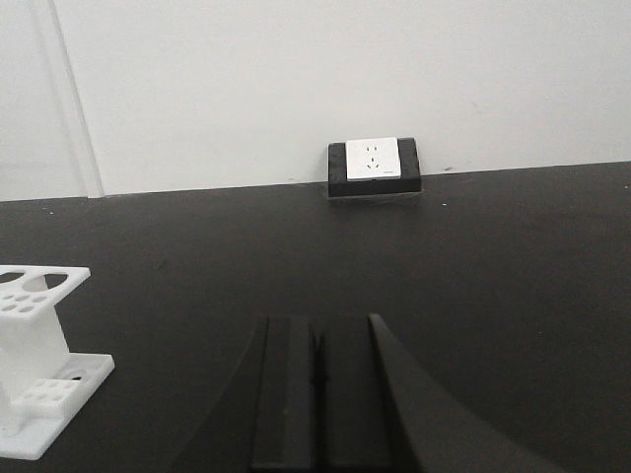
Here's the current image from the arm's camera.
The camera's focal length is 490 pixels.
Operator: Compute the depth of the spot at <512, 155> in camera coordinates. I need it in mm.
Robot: 834 millimeters.
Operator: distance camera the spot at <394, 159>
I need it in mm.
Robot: 766 millimeters.
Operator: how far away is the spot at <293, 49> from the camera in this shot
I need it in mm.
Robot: 785 millimeters.
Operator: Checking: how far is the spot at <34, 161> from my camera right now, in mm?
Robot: 887 millimeters.
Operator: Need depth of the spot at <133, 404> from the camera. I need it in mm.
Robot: 367 millimeters.
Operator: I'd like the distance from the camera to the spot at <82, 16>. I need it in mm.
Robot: 783 millimeters.
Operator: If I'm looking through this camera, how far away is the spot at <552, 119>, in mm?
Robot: 807 millimeters.
